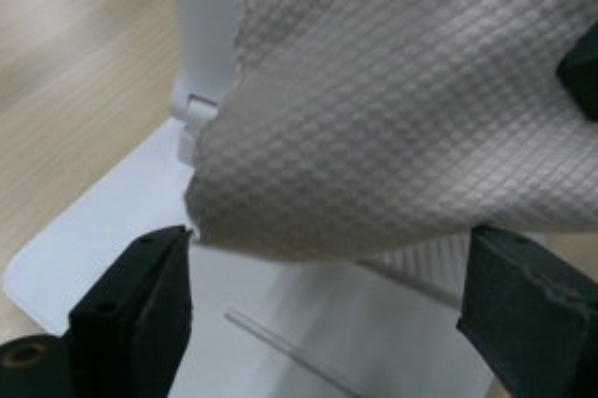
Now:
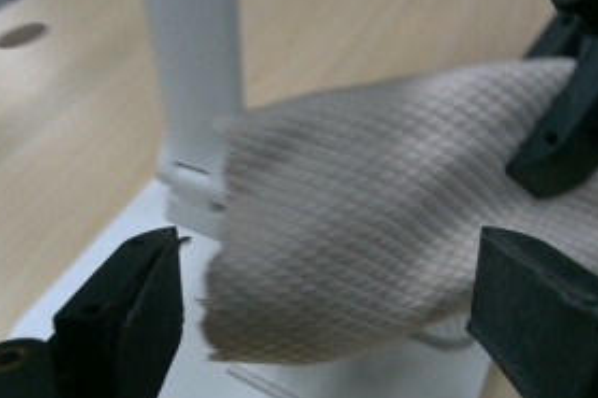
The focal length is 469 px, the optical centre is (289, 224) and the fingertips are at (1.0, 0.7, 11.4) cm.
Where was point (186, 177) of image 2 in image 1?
[199, 110]
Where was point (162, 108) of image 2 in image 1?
[178, 32]
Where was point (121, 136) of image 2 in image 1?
[143, 79]
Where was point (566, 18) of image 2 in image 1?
out of view
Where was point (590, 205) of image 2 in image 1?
out of view
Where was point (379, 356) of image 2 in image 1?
[386, 307]
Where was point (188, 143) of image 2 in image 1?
[203, 70]
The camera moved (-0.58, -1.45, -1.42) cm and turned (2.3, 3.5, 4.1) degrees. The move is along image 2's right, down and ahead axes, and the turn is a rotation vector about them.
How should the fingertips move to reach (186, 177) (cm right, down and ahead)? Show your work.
In image 1: (199, 110)
Lens distortion: small
With the camera's turn undone = (199, 110) rotated by (-2.3, -3.5, -4.1) degrees = (163, 136)
Disparity in y = 136 - 177 = -41 px
Pixels from centre = 136 - 224 = -88 px
Depth = (focal length × move down - pixels from centre × move ahead) / disparity = (469 × (-1.45) - (-88) × (-1.42)) / (-41) = (-680.05 - 124.96) / (-41) = -805.01 / (-41) = 19.6 cm
Right of the camera = (x - centre x) × depth / focal length = (186 - 289) × 19.6 / 469 = -4.3 cm
Down from the camera = (y - centre y) × depth / focal length = (177 - 224) × 19.6 / 469 = -2.0 cm
From the fingertips = (right, down, depth) - fingertips = (-4.3, -2.0, 19.6) - (1.0, 0.7, 11.4) = (-5.3, -2.7, 8.2) cm
Is that point where the fingertips would close? no
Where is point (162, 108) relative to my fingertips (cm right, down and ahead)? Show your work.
In image 1: (178, 32)
Lens distortion: small
With the camera's turn undone = (178, 32) rotated by (-2.3, -3.5, -4.1) degrees = (136, 60)
Disparity in y = 60 - 108 = -48 px
Pixels from centre = 60 - 224 = -164 px
Depth = (focal length × move down - pixels from centre × move ahead) / disparity = (469 × (-1.45) - (-164) × (-1.42)) / (-48) = (-680.05 - 232.88) / (-48) = -912.93 / (-48) = 19.0 cm
Right of the camera = (x - centre x) × depth / focal length = (162 - 289) × 19.0 / 469 = -5.1 cm
Down from the camera = (y - centre y) × depth / focal length = (108 - 224) × 19.0 / 469 = -4.7 cm
From the fingertips = (right, down, depth) - fingertips = (-5.1, -4.7, 19.0) - (1.0, 0.7, 11.4) = (-6.1, -5.4, 7.6) cm
Is that point where the fingertips would close? no
